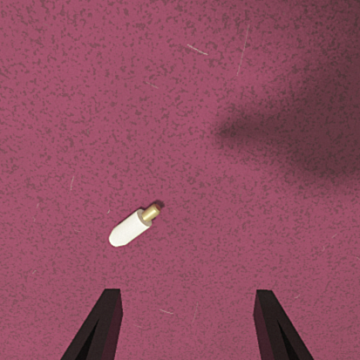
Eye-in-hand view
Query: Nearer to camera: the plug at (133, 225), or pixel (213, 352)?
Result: the plug at (133, 225)
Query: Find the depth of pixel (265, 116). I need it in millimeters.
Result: approx. 210 millimeters
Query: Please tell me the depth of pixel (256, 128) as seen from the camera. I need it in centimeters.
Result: approx. 21.5 centimeters
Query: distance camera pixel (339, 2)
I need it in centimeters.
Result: approx. 17.6 centimeters
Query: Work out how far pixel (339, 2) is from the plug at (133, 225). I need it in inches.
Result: approx. 7.4 inches
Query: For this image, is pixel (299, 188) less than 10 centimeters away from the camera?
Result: no
